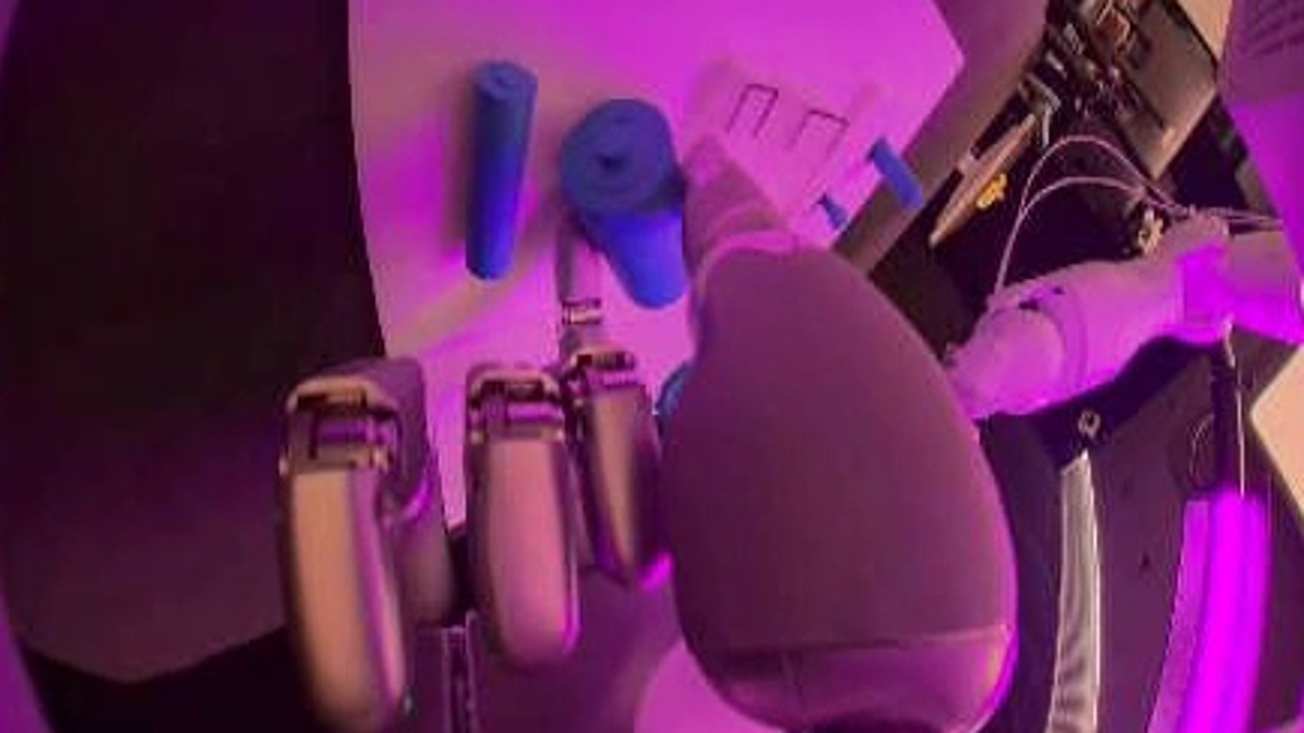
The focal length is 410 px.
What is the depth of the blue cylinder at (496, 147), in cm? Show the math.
True size: about 4.8 cm
Opposite edges: (478, 276), (509, 62)
Size in the image = sqrt((509 - 478)^2 + (276 - 62)^2) = 216 px
Depth = focal length * true size / size in the image = 410 * 4.8 / 216 = 9.1 cm
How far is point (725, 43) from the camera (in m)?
0.123
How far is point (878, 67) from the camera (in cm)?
19.2
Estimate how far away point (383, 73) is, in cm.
6.7
